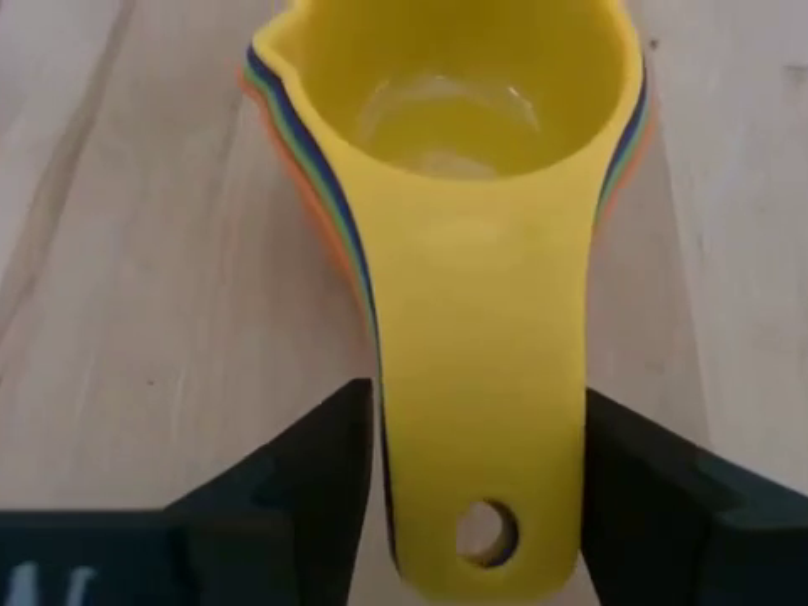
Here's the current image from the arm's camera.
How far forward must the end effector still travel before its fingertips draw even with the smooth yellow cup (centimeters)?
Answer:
roughly 5 centimetres
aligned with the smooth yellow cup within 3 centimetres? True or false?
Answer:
false
